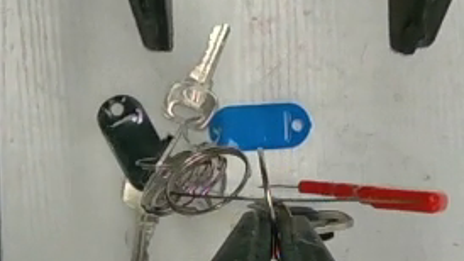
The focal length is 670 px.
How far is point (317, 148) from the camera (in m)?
0.332
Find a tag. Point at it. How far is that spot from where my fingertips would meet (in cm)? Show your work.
Where the fingertips would meet: at (274, 231), depth ≈ 14.9 cm
Tag: at (251, 127), depth ≈ 32.3 cm
Ahead = object depth - fingertip depth = 32.3 - 14.9 = 17.4 cm
Right of the fingertips ≈ -1.5 cm
Down from the fingertips ≈ -2.8 cm
Straight-line distance = √(ahead² + right² + down²) = √(17.4² + (-1.5)² + (-2.8)²) = 17.7 cm
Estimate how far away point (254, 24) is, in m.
0.327
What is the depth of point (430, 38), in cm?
12.5
